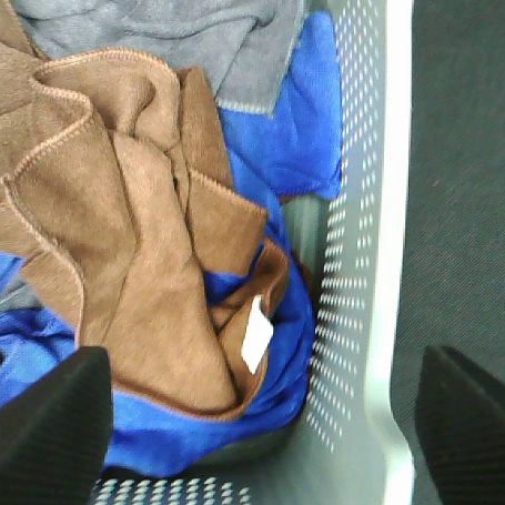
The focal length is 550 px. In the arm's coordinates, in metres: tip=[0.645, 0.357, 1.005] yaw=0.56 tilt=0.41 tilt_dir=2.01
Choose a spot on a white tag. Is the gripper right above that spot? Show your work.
White tag: pixel (259, 332)
Spot straight below the gripper: (241, 312)
Error right in the image ≈ 0.010 m
Error up in the image ≈ -0.009 m
Image right, in the arm's axes = (cos(yaw), sin(yaw)) = (cos(0.56), sin(0.56)) = (0.847, 0.531)
Image up, in the arm's axes = (-sin(yaw), cos(yaw)) = (-0.531, 0.847)
Move = error right × image right + error up × image up = 0.010 × (0.847, 0.531) + (-0.009) × (-0.531, 0.847) = (0.013, -0.002) m
Goal = tip + move = (0.645, 0.357) + (0.013, -0.002) = (0.658, 0.355) m
Distance to move = √(0.013² + (-0.002)²) = 0.013 m
Lined up (within 0.02 m)? 0.013 < 0.02, so yes
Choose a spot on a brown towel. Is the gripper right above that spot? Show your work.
Brown towel: pixel (81, 165)
Spot straight below the gripper: (241, 312)
Error right in the image ≈ -0.077 m
Error up in the image ≈ 0.072 m
Image right, in the arm's axes = (cos(yaw), sin(yaw)) = (cos(0.56), sin(0.56)) = (0.847, 0.531)
Image up, in the arm's axes = (-sin(yaw), cos(yaw)) = (-0.531, 0.847)
Move = error right × image right + error up × image up = -0.077 × (0.847, 0.531) + 0.072 × (-0.531, 0.847) = (-0.103, 0.020) m
Goal = tip + move = (0.645, 0.357) + (-0.103, 0.020) = (0.542, 0.377) m
Distance to move = √((-0.103)² + 0.020²) = 0.105 m
Lined up (within 0.02 m)? 0.105 ≥ 0.02, so no
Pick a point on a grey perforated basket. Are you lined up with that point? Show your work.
Grey perforated basket: pixel (340, 477)
Spot straight below the gripper: (241, 312)
Error right in the image ≈ 0.046 m
Error up in the image ≈ -0.071 m
Image right, in the arm's axes = (cos(yaw), sin(yaw)) = (cos(0.56), sin(0.56)) = (0.847, 0.531)
Image up, in the arm's axes = (-sin(yaw), cos(yaw)) = (-0.531, 0.847)
Move = error right × image right + error up × image up = 0.046 × (0.847, 0.531) + (-0.071) × (-0.531, 0.847) = (0.077, -0.036) m
Goal = tip + move = (0.645, 0.357) + (0.077, -0.036) = (0.722, 0.321) m
Distance to move = √(0.077² + (-0.036)²) = 0.085 m
Lined up (within 0.02 m)? 0.085 ≥ 0.02, so no
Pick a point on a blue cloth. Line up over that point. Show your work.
Blue cloth: pixel (288, 149)
Spot straight below the gripper: (241, 312)
Error right in the image ≈ 0.030 m
Error up in the image ≈ 0.100 m
Image right, in the arm's axes = (cos(yaw), sin(yaw)) = (cos(0.56), sin(0.56)) = (0.847, 0.531)
Image up, in the arm's axes = (-sin(yaw), cos(yaw)) = (-0.531, 0.847)
Move = error right × image right + error up × image up = 0.030 × (0.847, 0.531) + 0.100 × (-0.531, 0.847) = (-0.028, 0.101) m
Goal = tip + move = (0.645, 0.357) + (-0.028, 0.101) = (0.617, 0.458) m
Distance to move = √((-0.028)² + 0.101²) = 0.105 m
Lined up before the move (within 0.02 m)? 0.105 ≥ 0.02, so no
